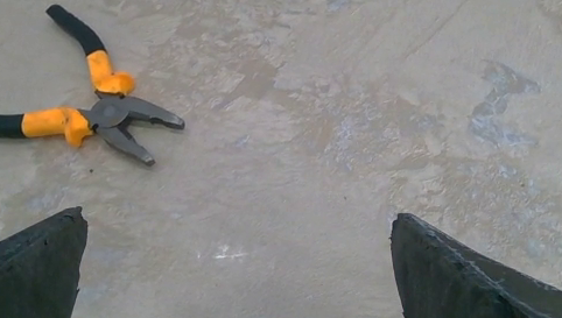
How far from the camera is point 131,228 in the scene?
243mm

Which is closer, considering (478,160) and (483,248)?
(483,248)

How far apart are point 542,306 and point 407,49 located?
231 millimetres

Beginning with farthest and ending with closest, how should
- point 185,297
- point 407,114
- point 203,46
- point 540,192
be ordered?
point 203,46, point 407,114, point 540,192, point 185,297

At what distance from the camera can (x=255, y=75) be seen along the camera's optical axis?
0.950 ft

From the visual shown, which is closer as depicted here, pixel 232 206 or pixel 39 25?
pixel 232 206

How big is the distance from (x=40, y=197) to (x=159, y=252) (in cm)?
7.2

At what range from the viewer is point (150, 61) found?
0.979ft

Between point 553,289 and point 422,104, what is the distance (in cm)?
19.0

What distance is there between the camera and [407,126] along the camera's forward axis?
0.879 ft

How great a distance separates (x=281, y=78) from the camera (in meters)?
0.287

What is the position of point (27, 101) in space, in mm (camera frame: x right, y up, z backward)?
(-148, 33, -285)

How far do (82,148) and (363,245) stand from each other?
0.156 metres

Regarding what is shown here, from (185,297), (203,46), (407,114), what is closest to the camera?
(185,297)

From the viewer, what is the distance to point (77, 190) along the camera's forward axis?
0.255 m

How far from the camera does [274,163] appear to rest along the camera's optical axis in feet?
0.851

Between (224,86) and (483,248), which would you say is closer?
(483,248)

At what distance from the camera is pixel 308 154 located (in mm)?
261

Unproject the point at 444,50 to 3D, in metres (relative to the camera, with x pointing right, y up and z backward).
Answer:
(0.096, 0.064, -0.294)

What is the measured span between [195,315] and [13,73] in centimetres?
19.0

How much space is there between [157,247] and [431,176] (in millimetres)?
138

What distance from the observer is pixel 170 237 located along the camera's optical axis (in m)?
0.240

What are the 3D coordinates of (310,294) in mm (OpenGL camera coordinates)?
(13, -60, -224)
